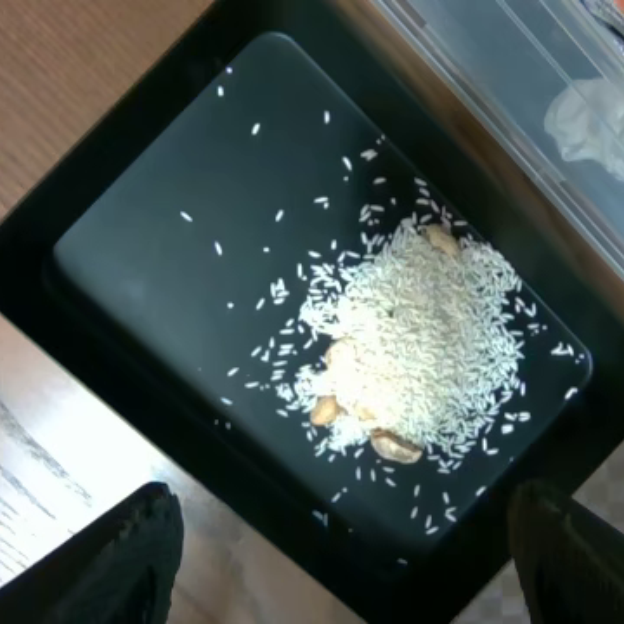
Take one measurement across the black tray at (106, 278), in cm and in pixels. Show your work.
Actual span ≈ 20.1 cm
Edge pixels: (183, 466), (472, 164)
Apparent span = √((472 − 183)² + (466 − 164)²) = 418 px
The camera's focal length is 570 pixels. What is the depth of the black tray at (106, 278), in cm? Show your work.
Depth = focal length × actual span ÷ apparent span = 570 × 20.1 ÷ 418 = 27.4 cm
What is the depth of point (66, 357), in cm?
24.4
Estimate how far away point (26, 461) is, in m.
0.28
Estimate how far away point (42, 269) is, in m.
0.27
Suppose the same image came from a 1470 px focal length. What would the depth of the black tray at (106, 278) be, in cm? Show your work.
Depth = focal length × actual span ÷ apparent span = 1470 × 20.1 ÷ 418 = 70.7 cm
